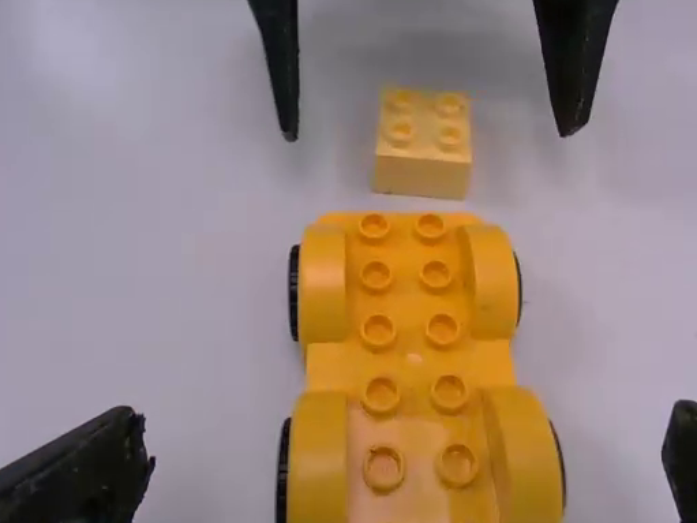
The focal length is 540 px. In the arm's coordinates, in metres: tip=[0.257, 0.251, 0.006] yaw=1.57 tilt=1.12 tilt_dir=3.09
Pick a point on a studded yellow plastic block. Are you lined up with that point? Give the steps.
Studded yellow plastic block: at (424, 139)
Spot straight below the gripper: (394, 471)
Gap right in the picture ≈ 0.009 m
Gap up in the picture ≈ 0.107 m
Picture right, in the arm's axes = (cos(yaw), sin(yaw)) = (cos(1.57), sin(1.57)) = (0.001, 1.000)
Picture up, in the arm's axes = (-sin(yaw), cos(yaw)) = (-1.000, 0.001)
Move = gap right × picture right + gap up × picture up = 0.009 × (0.001, 1.000) + 0.107 × (-1.000, 0.001) = (-0.107, 0.009) m
Goal = tip + move = (0.257, 0.251) + (-0.107, 0.009) = (0.150, 0.260) m
Distance to move = √((-0.107)² + 0.009²) = 0.107 m
Lined up (within 0.02 m)? 0.107 ≥ 0.02, so no
